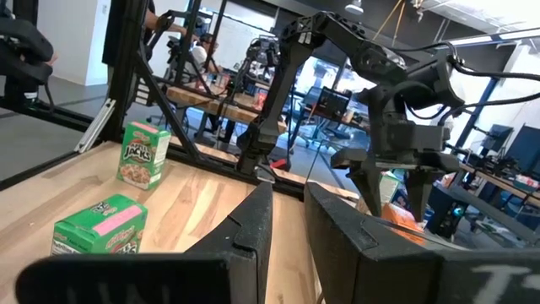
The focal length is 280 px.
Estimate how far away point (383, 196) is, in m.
0.62
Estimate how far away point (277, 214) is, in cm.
63.7
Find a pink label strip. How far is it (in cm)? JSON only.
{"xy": [124, 215], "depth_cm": 26.8}
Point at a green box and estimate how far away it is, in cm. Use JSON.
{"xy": [102, 230], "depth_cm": 24.0}
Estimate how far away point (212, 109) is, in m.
1.68
